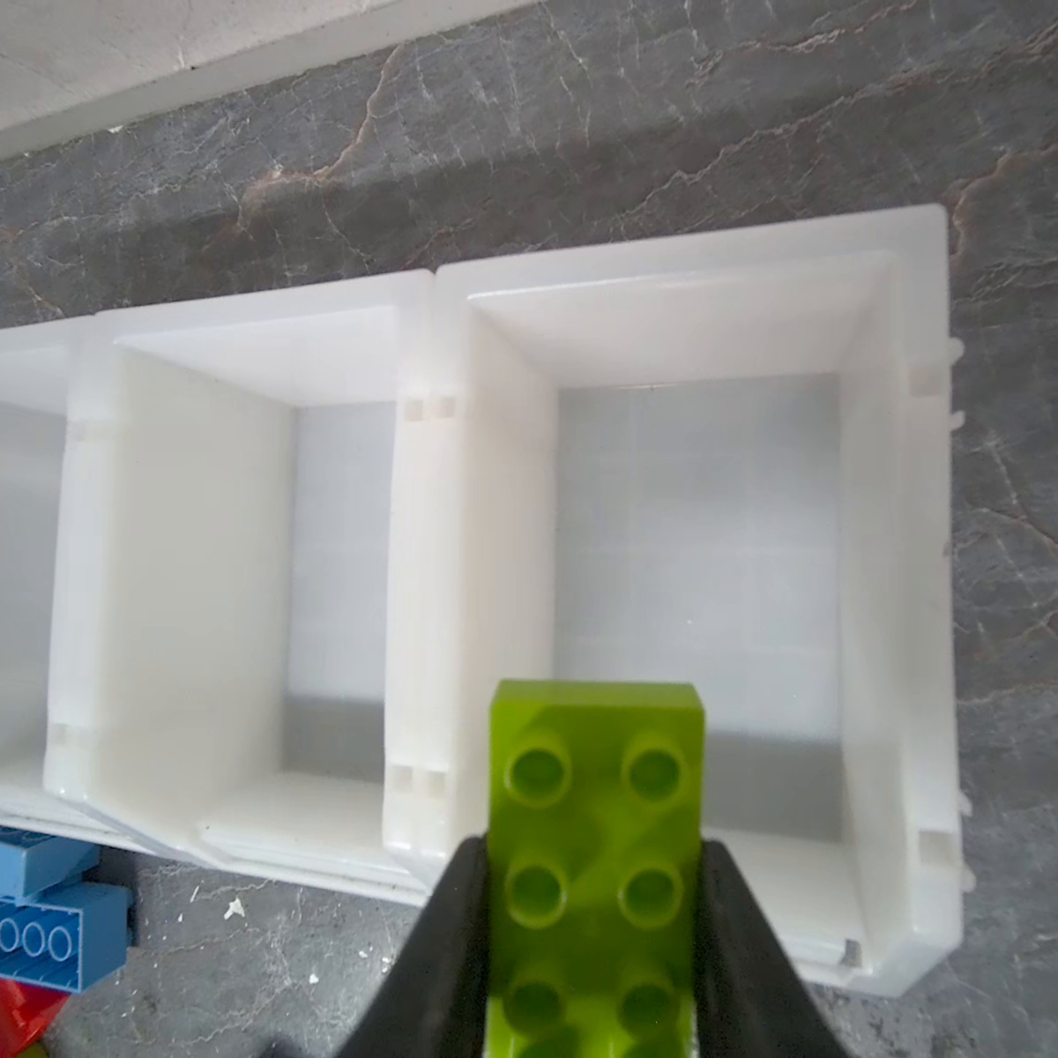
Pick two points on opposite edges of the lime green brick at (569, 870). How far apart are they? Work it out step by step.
Real size ~ 2.8 cm
Opposite edges: (489, 868), (695, 874)
Size in pixels = sqrt((695 - 489)**2 + (874 - 868)**2) = 206 px
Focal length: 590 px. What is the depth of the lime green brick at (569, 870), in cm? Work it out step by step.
Depth = focal length * real size / size in pixels = 590 * 2.8 / 206 = 8.0 cm
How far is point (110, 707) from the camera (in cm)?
18.0
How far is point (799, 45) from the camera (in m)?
0.212
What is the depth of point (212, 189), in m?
0.283
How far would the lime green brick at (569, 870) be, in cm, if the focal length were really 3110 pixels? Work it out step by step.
Depth = focal length * real size / size in pixels = 3110 * 2.8 / 206 = 42.3 cm
